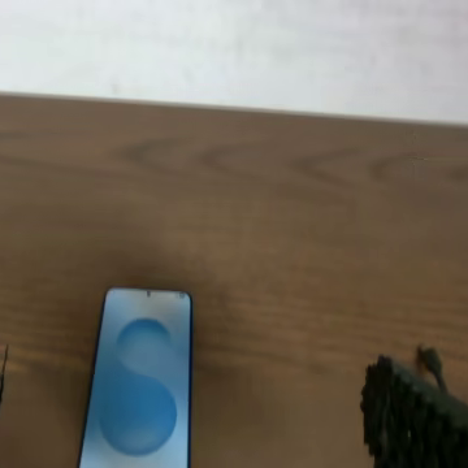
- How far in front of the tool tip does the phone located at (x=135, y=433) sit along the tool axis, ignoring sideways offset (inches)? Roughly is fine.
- 5in
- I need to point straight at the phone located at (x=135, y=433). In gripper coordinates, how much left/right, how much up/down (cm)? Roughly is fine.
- left 3cm; down 18cm
